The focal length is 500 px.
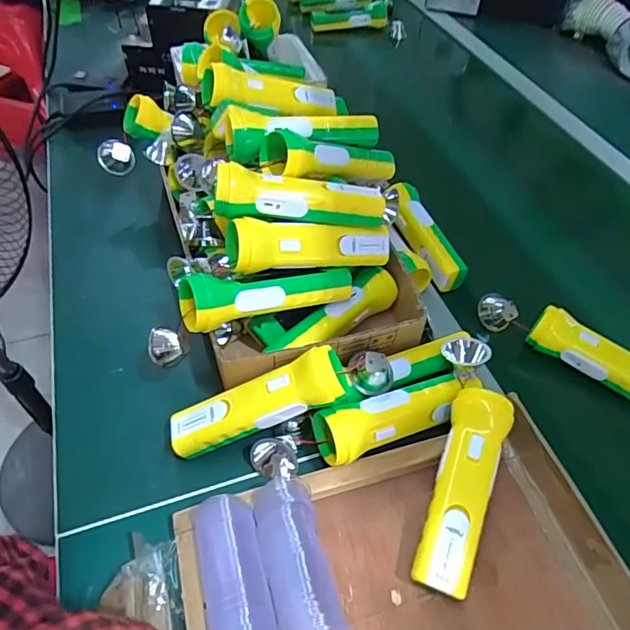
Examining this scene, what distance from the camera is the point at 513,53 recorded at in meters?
1.16

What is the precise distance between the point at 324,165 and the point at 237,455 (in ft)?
1.00

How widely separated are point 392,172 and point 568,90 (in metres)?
0.78

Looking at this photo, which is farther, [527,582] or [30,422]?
[30,422]

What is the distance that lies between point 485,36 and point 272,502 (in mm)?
1199

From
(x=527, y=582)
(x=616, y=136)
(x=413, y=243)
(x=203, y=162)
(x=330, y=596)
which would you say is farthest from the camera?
(x=616, y=136)

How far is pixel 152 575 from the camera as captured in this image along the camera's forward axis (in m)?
0.40

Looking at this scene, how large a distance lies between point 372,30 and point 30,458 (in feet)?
4.44

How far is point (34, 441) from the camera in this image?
50.14 inches

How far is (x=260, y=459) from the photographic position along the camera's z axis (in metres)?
0.45

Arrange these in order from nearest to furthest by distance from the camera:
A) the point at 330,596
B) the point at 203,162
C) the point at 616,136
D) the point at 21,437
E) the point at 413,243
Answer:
the point at 330,596, the point at 203,162, the point at 413,243, the point at 616,136, the point at 21,437

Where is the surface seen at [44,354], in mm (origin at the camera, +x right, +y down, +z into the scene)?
(-798, 117, 1489)

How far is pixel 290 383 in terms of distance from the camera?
43.5 cm

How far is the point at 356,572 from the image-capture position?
0.41m

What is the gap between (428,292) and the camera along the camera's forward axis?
0.61 m

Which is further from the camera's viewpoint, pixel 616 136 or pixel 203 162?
pixel 616 136

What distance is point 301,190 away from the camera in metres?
0.49

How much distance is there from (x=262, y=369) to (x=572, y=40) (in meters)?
1.11

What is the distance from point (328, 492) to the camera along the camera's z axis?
43.7 centimetres

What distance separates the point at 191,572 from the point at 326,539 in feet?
0.36

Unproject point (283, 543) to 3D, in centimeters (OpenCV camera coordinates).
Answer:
(-2.4, 17.4, 38.3)

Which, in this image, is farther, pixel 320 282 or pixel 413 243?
pixel 413 243

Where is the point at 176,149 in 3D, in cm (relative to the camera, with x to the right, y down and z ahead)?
(-17.3, -20.7, 63.2)
